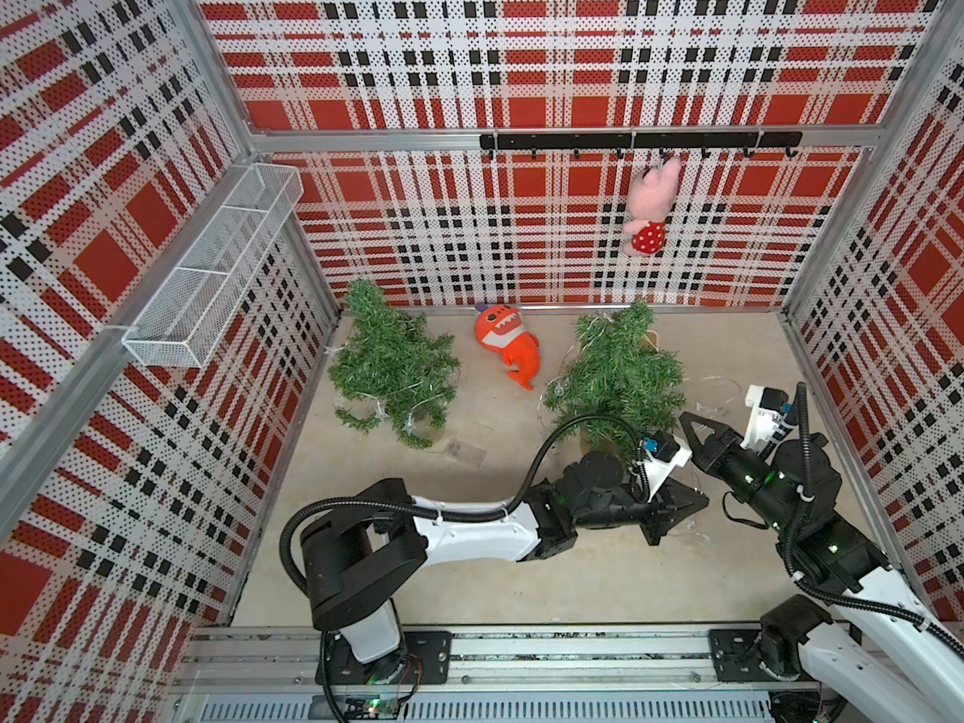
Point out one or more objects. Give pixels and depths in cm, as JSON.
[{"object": "green christmas tree wooden base", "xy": [397, 370], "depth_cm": 77.6}, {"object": "red plush monster toy", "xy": [502, 329], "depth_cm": 108.8}, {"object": "pink plush pig toy", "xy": [652, 195], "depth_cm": 94.3}]
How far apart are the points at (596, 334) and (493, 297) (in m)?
0.560
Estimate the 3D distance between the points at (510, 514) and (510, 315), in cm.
61.3
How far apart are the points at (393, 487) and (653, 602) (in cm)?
53.1
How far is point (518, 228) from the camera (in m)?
1.108
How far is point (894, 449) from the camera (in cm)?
92.1
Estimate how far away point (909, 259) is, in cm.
88.0
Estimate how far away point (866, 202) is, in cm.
99.5
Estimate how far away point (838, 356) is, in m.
1.097
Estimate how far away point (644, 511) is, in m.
0.655
